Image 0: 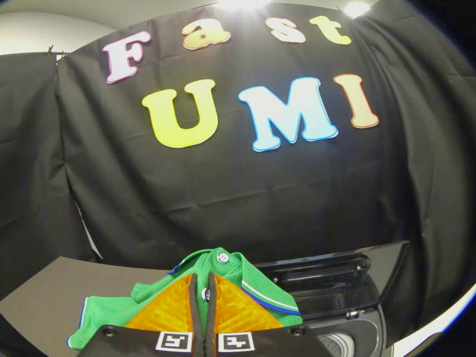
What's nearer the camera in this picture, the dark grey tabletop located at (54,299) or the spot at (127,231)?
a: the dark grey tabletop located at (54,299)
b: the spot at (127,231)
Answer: a: the dark grey tabletop located at (54,299)
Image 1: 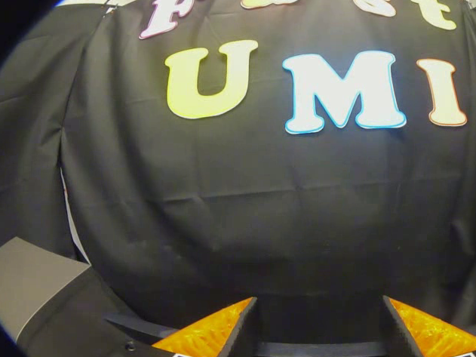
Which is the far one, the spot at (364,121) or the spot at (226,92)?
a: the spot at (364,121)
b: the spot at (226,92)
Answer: b: the spot at (226,92)
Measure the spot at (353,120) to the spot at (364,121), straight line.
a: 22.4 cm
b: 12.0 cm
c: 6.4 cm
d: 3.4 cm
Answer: d: 3.4 cm
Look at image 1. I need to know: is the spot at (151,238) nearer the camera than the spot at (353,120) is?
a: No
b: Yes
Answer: a: No
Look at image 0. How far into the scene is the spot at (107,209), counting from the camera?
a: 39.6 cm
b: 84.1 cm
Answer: b: 84.1 cm
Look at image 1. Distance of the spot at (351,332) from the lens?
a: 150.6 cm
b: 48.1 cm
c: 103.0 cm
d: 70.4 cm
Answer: d: 70.4 cm
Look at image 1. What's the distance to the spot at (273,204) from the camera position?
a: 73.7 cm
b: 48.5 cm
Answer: a: 73.7 cm
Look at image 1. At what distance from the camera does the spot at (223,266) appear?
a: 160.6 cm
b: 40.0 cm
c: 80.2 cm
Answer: c: 80.2 cm
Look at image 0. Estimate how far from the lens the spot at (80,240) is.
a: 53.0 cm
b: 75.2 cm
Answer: b: 75.2 cm
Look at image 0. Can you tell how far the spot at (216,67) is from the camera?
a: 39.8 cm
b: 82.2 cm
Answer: b: 82.2 cm
